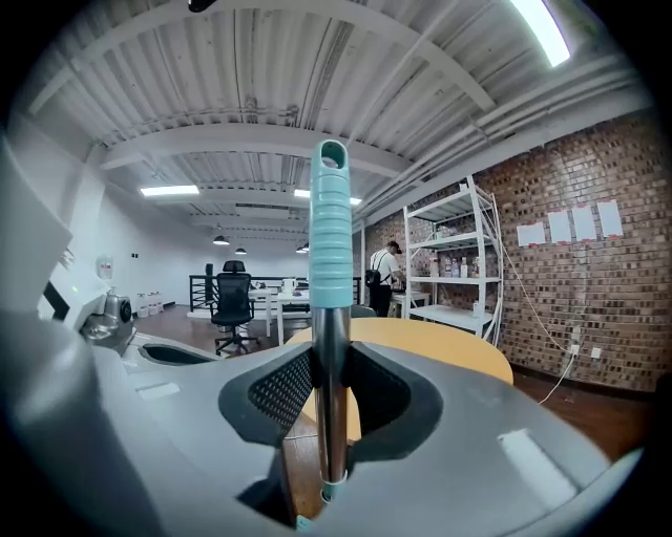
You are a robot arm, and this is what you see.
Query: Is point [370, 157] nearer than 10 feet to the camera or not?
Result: yes
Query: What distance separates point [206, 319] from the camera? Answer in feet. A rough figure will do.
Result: 10 feet from the camera.
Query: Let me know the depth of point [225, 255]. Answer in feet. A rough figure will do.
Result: It's 16 feet away.
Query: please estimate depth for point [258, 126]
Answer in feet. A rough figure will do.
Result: Roughly 5 feet.
